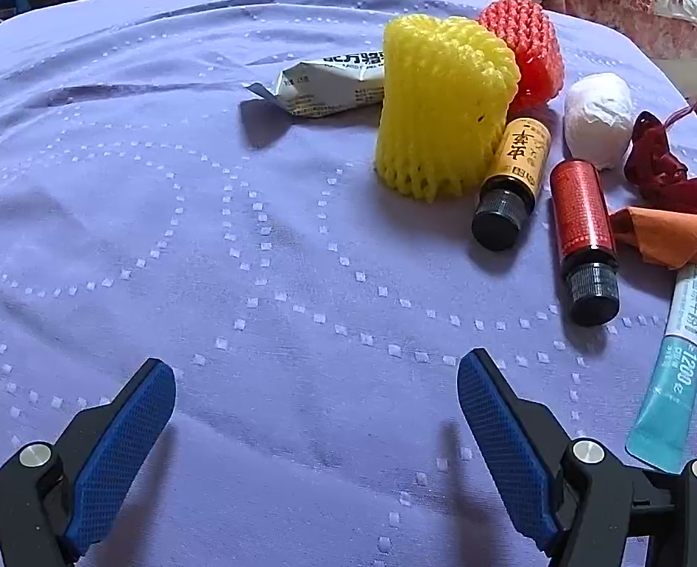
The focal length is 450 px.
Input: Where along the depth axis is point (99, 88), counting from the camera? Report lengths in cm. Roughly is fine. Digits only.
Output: 23
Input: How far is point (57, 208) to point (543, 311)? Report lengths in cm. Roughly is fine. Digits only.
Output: 20
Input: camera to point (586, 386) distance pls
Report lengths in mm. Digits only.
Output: 134
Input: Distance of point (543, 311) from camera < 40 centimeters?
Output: yes
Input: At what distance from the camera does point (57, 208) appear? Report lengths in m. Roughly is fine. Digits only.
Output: 0.17
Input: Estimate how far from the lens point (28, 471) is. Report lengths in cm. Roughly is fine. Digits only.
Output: 6
